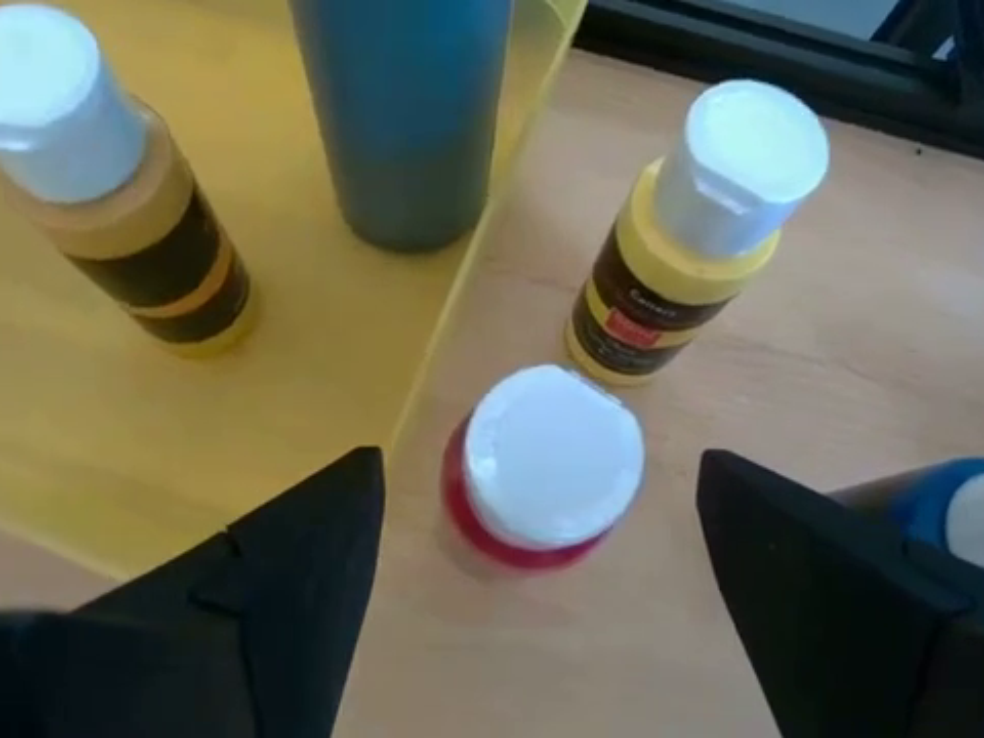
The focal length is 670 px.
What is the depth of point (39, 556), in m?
0.179
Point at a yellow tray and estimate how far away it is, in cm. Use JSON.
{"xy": [105, 443], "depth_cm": 19.0}
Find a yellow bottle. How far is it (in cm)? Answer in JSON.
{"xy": [716, 197], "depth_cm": 12.0}
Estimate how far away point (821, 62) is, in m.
0.234
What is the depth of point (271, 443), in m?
0.194
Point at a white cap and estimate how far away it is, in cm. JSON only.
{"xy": [19, 74], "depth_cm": 11.0}
